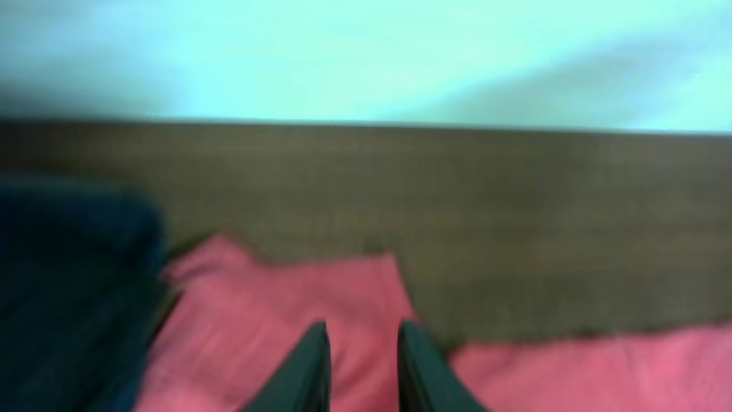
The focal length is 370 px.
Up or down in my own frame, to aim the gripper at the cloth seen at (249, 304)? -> down
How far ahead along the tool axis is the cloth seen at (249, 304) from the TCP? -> 14.6 centimeters
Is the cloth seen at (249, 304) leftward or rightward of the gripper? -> left
